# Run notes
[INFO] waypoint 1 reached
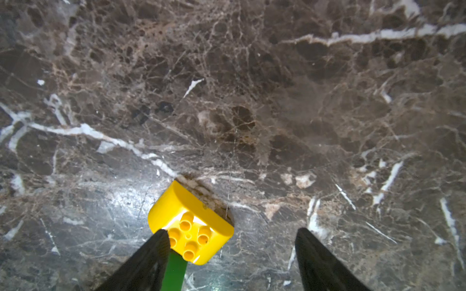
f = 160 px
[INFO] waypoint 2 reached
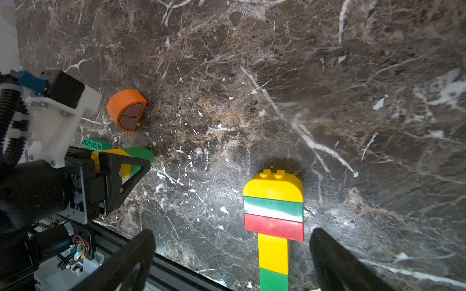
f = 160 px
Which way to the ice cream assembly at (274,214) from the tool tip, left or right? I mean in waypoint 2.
right
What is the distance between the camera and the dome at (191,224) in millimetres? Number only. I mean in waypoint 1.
114
